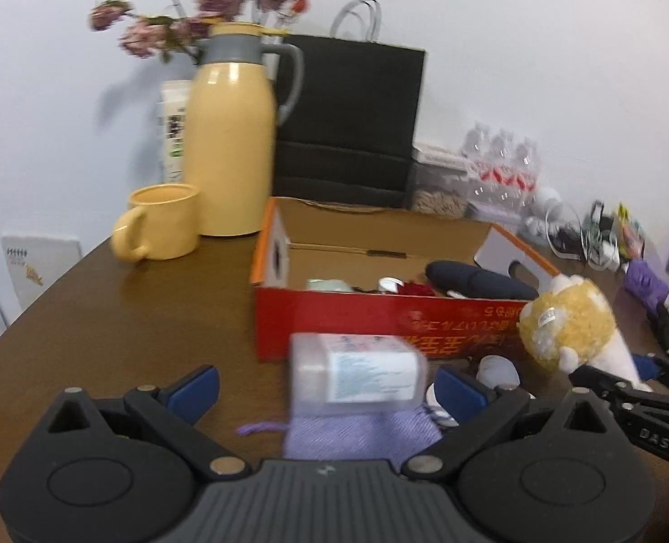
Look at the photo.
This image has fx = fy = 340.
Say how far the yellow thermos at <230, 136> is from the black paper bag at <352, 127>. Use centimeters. Roughly 22.5cm.
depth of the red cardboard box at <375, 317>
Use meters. Roughly 0.242m.
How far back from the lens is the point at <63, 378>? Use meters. Roughly 0.195m.
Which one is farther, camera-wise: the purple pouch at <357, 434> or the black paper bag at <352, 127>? The black paper bag.
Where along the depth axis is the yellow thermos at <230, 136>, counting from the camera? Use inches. Roughly 15.9in.
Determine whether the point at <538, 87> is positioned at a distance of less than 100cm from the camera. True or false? True.
